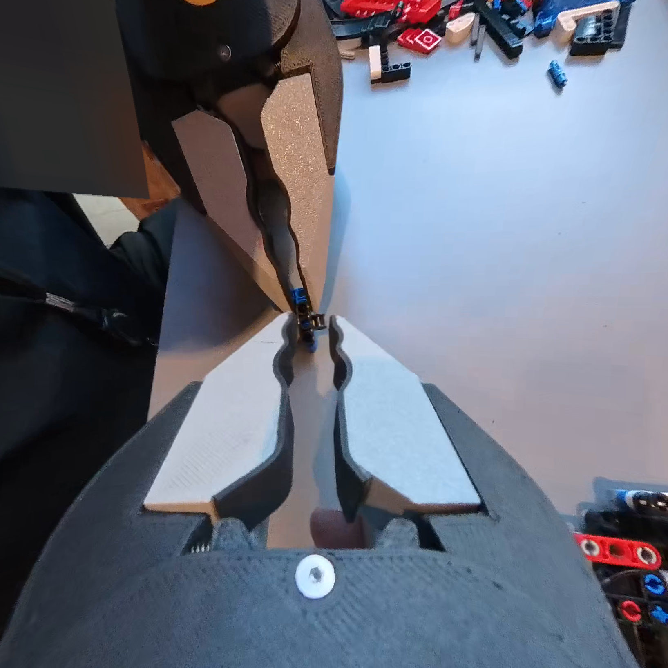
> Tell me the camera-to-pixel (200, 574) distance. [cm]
4.7 centimeters
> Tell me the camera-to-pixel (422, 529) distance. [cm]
6.1 centimeters
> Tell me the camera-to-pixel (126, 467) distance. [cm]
6.6 centimeters
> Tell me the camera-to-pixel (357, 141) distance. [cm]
25.4 centimeters
